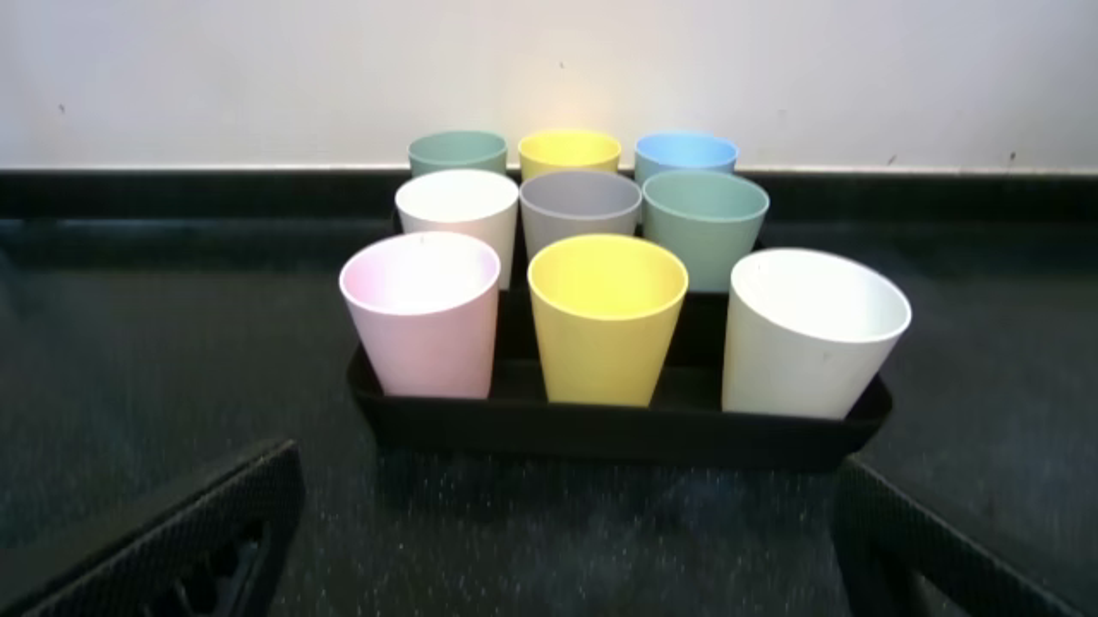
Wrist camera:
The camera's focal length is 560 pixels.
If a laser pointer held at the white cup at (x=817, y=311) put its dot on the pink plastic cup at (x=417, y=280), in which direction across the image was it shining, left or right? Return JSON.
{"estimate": "left"}

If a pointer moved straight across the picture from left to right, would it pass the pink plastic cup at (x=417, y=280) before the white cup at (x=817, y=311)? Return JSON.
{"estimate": "yes"}

